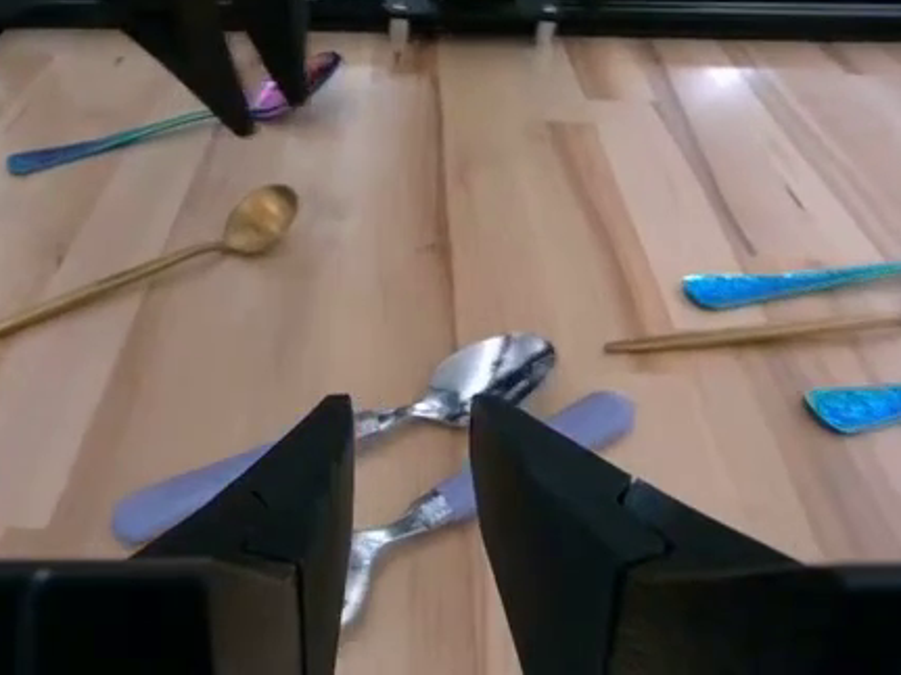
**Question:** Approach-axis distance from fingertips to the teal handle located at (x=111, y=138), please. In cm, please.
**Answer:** 32 centimeters

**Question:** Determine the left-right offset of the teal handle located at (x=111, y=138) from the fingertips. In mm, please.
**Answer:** left: 158 millimeters

